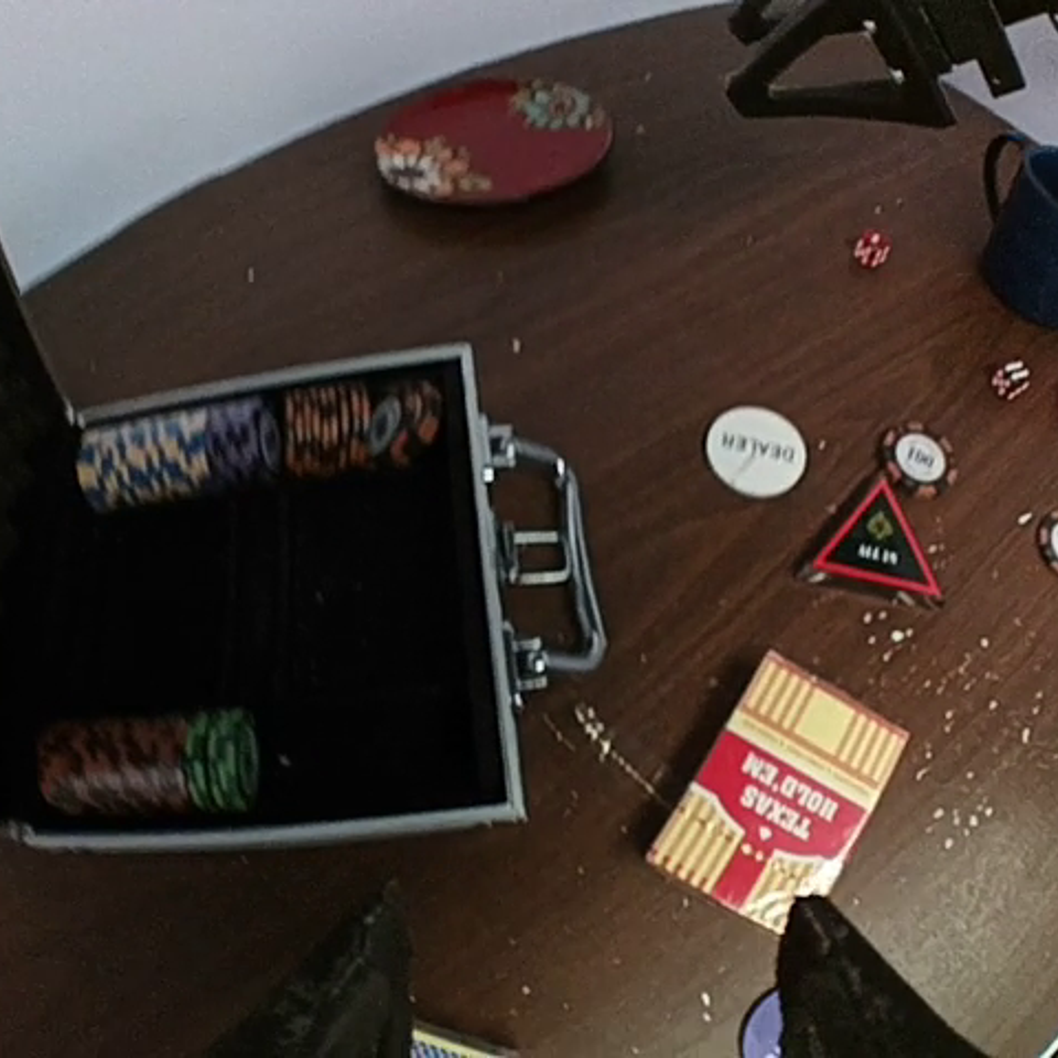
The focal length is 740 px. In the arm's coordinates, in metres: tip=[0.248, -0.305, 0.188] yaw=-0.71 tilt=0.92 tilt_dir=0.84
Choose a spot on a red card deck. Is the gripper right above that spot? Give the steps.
Red card deck: at (774, 810)
Where the gripper would land: (579, 926)
Offset right in the image ≈ 0.070 m
Offset up in the image ≈ 0.040 m
Image right, in the arm's axes = (cos(yaw), sin(yaw)) = (cos(-0.71), sin(-0.71)) = (0.758, -0.652)
Image up, in the arm's axes = (-sin(yaw), cos(yaw)) = (0.652, 0.758)
Move = offset right * image right + offset up * image up = 0.070 * (0.758, -0.652) + 0.040 * (0.652, 0.758) = (0.079, -0.015) m
Target = tip + move = (0.248, -0.305) + (0.079, -0.015) = (0.327, -0.320) m
Distance to move = sqrt(0.079^2 + (-0.015)^2) = 0.080 m
Lined up (within 0.02 m)? 0.080 >= 0.02, so no
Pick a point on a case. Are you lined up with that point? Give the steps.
Case: at (329, 607)
Where the gripper would land: (579, 926)
Offset right in the image ≈ -0.106 m
Offset up in the image ≈ 0.122 m
Image right, in the arm's axes = (cos(yaw), sin(yaw)) = (cos(-0.71), sin(-0.71)) = (0.758, -0.652)
Image up, in the arm's axes = (-sin(yaw), cos(yaw)) = (0.652, 0.758)
Move = offset right * image right + offset up * image up = -0.106 * (0.758, -0.652) + 0.122 * (0.652, 0.758) = (-0.001, 0.162) m
Target = tip + move = (0.248, -0.305) + (-0.001, 0.162) = (0.247, -0.143) m
Distance to move = sqrt((-0.001)^2 + 0.162^2) = 0.162 m
Lined up (within 0.02 m)? 0.162 >= 0.02, so no
